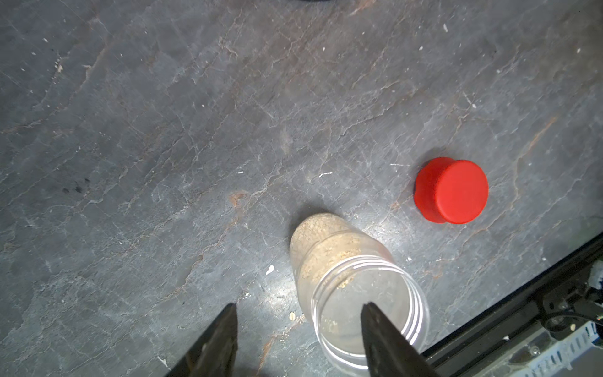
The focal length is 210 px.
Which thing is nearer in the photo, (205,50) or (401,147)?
(205,50)

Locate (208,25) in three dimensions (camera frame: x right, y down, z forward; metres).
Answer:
(-0.090, -0.152, 0.207)

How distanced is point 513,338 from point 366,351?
0.346m

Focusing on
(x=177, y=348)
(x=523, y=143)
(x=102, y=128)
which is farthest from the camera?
(x=523, y=143)

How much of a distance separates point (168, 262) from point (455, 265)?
33.6 cm

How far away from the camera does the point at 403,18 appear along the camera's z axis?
23.2 cm

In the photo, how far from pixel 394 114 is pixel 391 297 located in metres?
0.189

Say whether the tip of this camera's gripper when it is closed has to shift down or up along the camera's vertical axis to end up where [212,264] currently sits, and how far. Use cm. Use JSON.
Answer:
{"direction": "down", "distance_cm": 2.3}

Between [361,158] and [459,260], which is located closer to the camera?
[361,158]

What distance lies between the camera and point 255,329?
0.778ft

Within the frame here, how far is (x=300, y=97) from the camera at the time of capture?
0.224m

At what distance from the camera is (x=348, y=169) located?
237 millimetres

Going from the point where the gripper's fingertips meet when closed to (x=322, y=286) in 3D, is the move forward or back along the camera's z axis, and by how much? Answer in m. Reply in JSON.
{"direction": "forward", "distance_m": 0.027}

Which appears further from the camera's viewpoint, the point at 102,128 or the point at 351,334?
the point at 102,128

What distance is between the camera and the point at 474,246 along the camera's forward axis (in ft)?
0.870

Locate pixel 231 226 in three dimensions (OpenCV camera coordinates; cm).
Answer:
(-7.3, 3.5, 22.5)

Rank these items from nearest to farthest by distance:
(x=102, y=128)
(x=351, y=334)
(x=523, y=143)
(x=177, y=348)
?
(x=351, y=334) → (x=102, y=128) → (x=177, y=348) → (x=523, y=143)

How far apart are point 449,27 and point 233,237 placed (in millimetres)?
327

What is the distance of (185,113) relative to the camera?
0.211 meters

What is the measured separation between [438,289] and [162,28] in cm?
40.7

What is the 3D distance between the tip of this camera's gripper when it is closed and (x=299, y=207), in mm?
142

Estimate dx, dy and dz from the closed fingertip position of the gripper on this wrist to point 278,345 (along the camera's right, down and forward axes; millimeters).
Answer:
(-25, 116, 147)

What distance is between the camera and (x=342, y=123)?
0.232 m

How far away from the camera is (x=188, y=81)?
8.23 inches

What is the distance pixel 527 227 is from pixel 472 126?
148mm

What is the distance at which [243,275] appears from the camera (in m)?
0.231

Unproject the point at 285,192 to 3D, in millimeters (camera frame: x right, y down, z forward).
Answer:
(-15, 1, 230)
